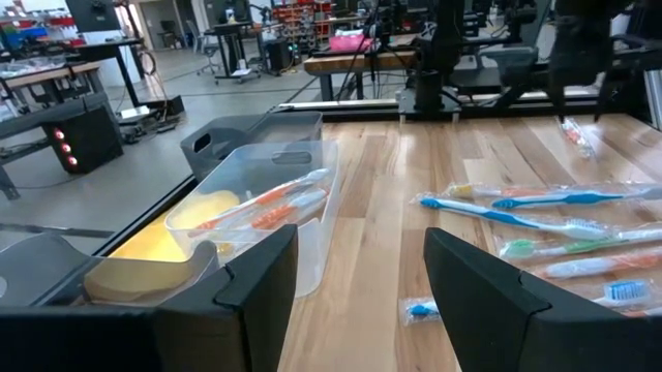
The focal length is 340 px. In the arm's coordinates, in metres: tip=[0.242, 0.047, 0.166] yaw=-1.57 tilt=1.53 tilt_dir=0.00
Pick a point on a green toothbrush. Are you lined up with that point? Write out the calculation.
Green toothbrush: at (522, 248)
Where the gripper would land if lowered vertically: below the picture
Gap right in the picture ≈ 0.157 m
Gap up in the picture ≈ 0.179 m
Picture right, in the arm's axes = (cos(yaw), sin(yaw)) = (cos(-1.57), sin(-1.57)) = (0.001, -1.000)
Picture up, in the arm's axes = (-sin(yaw), cos(yaw)) = (1.000, 0.001)
Move = gap right × picture right + gap up × picture up = 0.157 × (0.001, -1.000) + 0.179 × (1.000, 0.001) = (0.179, -0.157) m
Goal = tip + move = (0.242, 0.047) + (0.179, -0.157) = (0.421, -0.110) m
Length of the move = √(0.179² + (-0.157)²) = 0.238 m
Lined up (within 0.02 m)? 0.238 ≥ 0.02, so no
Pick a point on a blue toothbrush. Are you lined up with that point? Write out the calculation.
Blue toothbrush: at (577, 228)
Where the gripper would land if lowered vertically: below the picture
Gap right in the picture ≈ 0.218 m
Gap up in the picture ≈ 0.194 m
Picture right, in the arm's axes = (cos(yaw), sin(yaw)) = (cos(-1.57), sin(-1.57)) = (0.001, -1.000)
Picture up, in the arm's axes = (-sin(yaw), cos(yaw)) = (1.000, 0.001)
Move = gap right × picture right + gap up × picture up = 0.218 × (0.001, -1.000) + 0.194 × (1.000, 0.001) = (0.194, -0.218) m
Goal = tip + move = (0.242, 0.047) + (0.194, -0.218) = (0.436, -0.171) m
Length of the move = √(0.194² + (-0.218)²) = 0.292 m
Lined up (within 0.02 m)? 0.292 ≥ 0.02, so no
